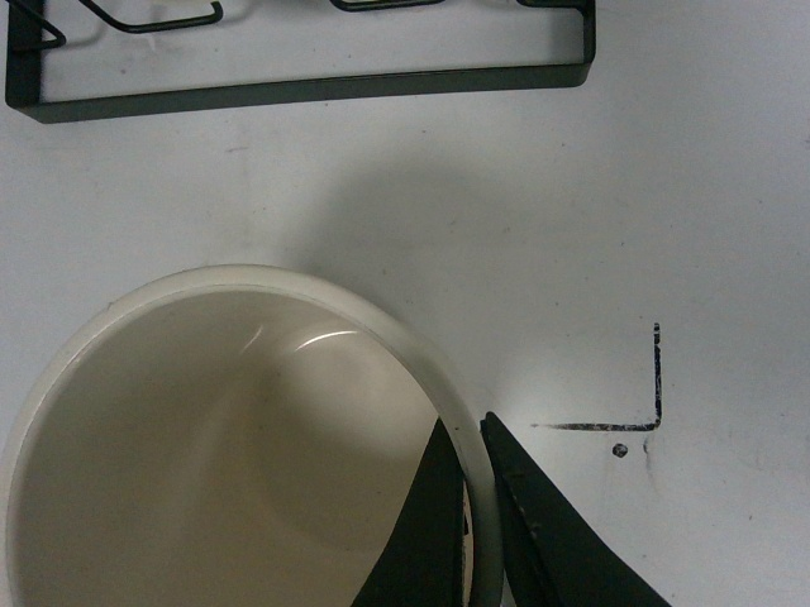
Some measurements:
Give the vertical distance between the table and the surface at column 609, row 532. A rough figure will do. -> Its height is 0 cm.
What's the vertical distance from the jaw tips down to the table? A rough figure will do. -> I'd estimate 8 cm.
